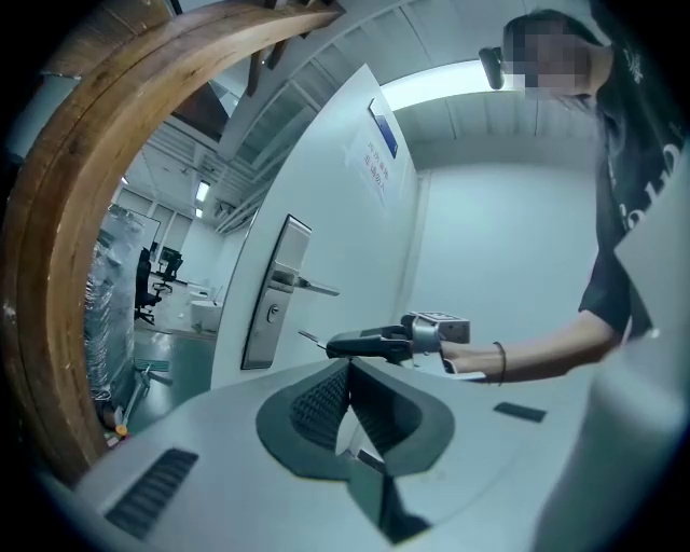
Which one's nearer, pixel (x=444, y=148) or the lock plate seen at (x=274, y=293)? The lock plate seen at (x=274, y=293).
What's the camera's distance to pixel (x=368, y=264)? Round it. 62 cm.
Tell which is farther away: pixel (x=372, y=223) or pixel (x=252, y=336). Pixel (x=372, y=223).
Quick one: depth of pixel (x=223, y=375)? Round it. 25 cm.
